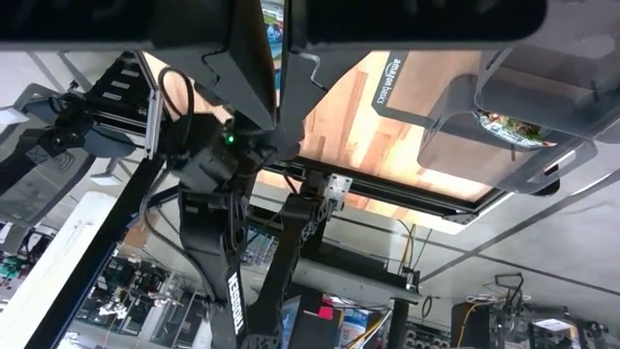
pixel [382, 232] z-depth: 3.0m.
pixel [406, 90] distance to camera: 0.5m.
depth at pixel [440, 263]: 3.3m.
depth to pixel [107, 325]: 4.4m.
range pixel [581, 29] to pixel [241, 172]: 0.4m.
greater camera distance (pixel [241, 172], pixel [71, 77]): Pixel [71, 77].
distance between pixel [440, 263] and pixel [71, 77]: 3.7m.
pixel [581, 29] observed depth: 0.4m.
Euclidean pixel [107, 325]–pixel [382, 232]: 4.1m.
